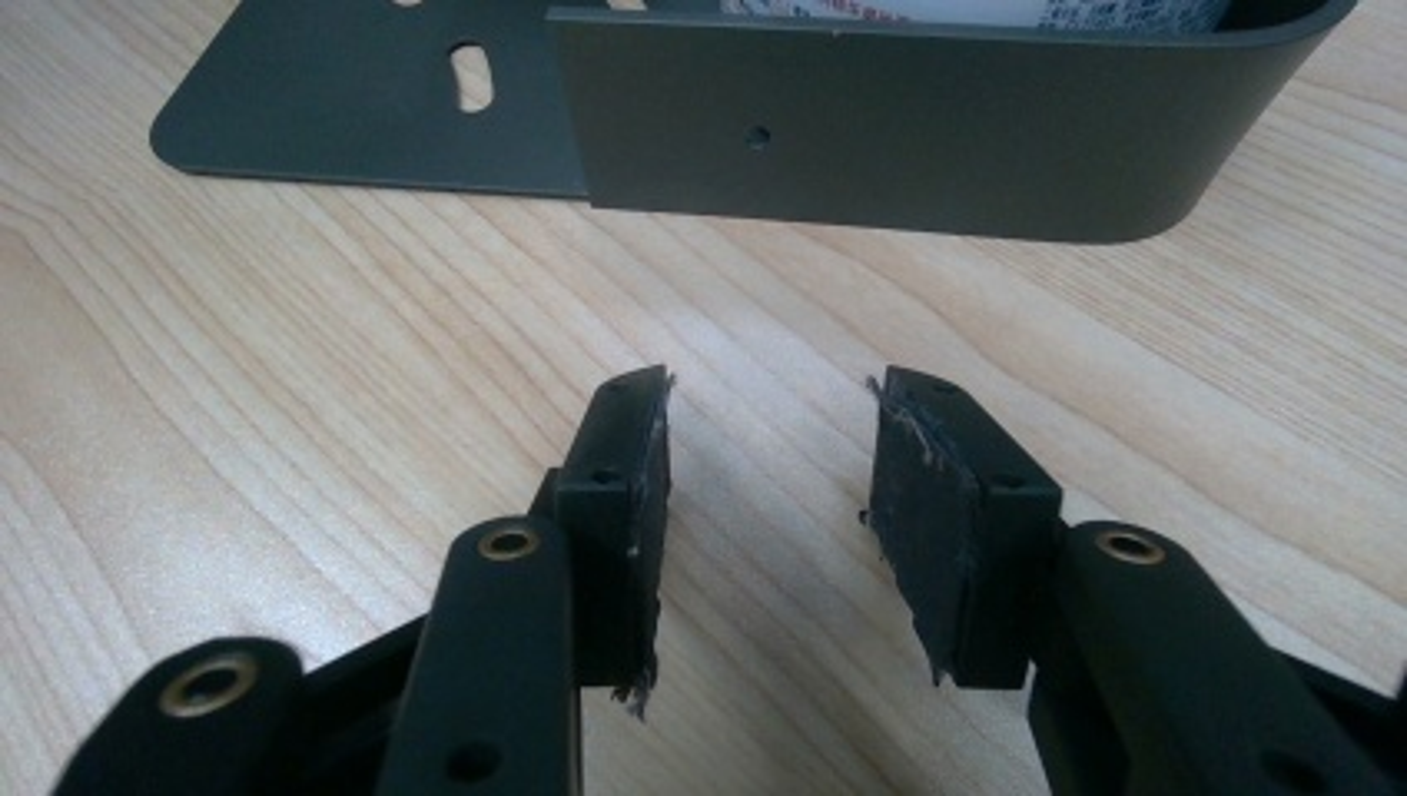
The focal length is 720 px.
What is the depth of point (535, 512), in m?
0.076
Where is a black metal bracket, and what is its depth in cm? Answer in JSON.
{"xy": [944, 127], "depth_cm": 11.6}
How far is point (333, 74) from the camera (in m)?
0.164
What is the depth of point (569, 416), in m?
0.121
